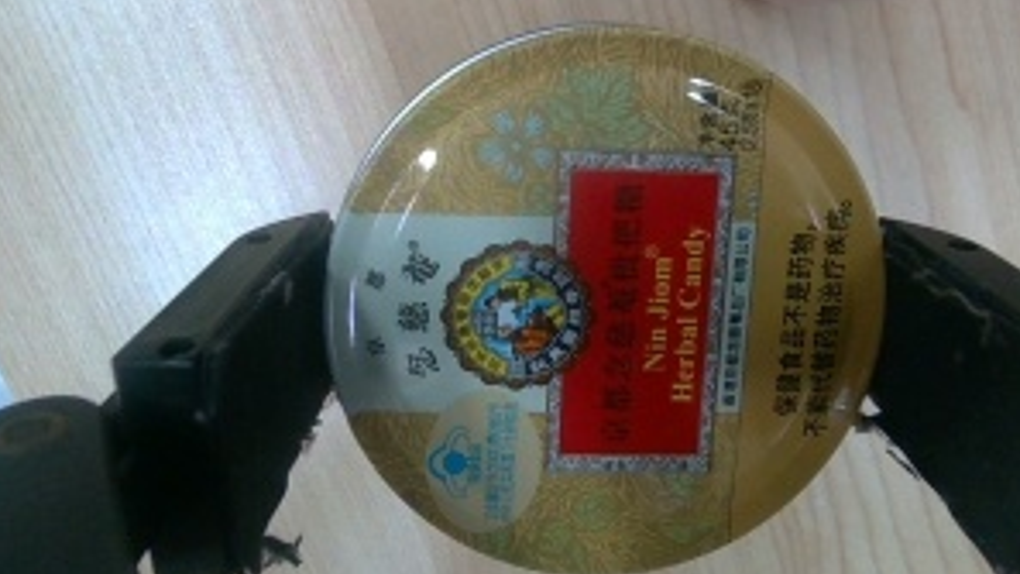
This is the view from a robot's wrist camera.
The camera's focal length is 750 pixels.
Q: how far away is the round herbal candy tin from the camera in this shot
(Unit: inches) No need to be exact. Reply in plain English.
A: About 3 inches.
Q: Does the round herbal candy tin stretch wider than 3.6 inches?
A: nope
